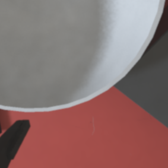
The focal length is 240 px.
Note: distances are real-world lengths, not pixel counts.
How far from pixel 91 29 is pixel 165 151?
0.16 meters

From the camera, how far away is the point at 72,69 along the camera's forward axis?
18.9cm

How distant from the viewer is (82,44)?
19.3cm

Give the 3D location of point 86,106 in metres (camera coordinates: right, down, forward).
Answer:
(0.003, 0.023, 0.246)

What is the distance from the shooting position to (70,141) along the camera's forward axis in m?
0.27

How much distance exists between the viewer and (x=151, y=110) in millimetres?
184

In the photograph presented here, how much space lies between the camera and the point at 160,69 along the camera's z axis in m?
0.17

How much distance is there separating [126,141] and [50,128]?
8.4cm

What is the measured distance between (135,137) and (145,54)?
0.408 ft

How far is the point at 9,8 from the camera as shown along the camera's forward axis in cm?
20.3

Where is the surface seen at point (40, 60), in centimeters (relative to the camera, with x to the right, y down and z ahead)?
(-3.5, -1.9, 20.1)

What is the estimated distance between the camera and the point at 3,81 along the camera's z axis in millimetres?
189

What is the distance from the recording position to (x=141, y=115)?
243 millimetres

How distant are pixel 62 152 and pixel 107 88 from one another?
0.15m

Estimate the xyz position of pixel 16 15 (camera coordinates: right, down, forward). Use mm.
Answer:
(-54, -56, 205)

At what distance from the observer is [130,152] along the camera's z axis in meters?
0.27
